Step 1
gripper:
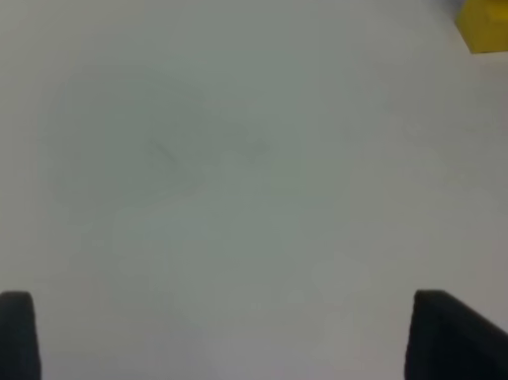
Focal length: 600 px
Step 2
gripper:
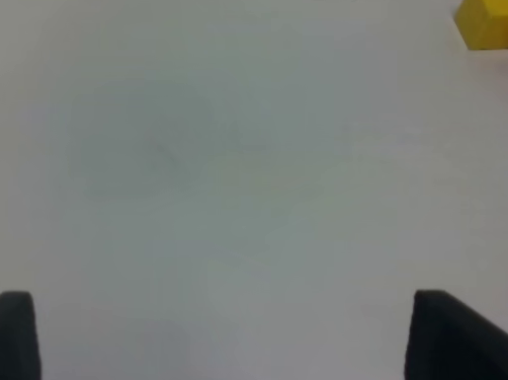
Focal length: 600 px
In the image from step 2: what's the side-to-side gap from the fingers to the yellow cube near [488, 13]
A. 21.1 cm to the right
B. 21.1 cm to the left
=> A.
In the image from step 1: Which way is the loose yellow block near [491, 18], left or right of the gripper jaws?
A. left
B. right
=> B.
